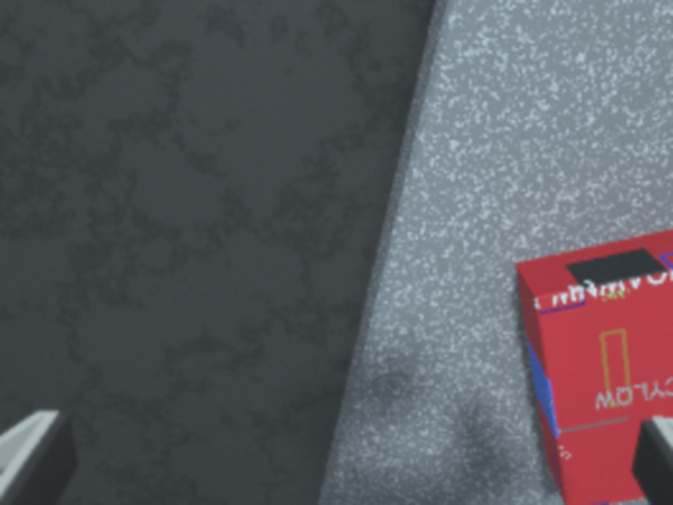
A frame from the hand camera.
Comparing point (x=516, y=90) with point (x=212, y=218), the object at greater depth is point (x=212, y=218).
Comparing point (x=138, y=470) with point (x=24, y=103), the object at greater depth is point (x=138, y=470).
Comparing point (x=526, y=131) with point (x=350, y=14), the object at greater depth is point (x=350, y=14).
